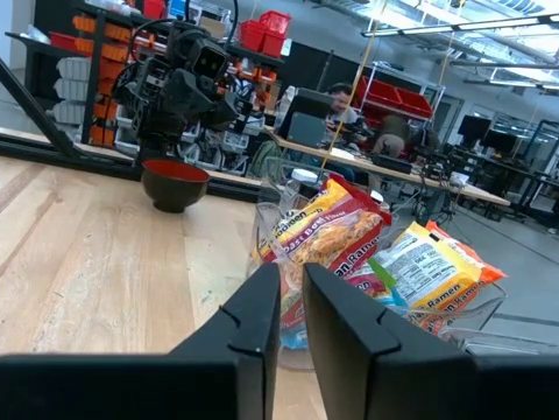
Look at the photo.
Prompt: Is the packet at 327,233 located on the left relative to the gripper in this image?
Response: nope

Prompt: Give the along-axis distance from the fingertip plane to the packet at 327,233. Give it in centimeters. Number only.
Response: 22.1

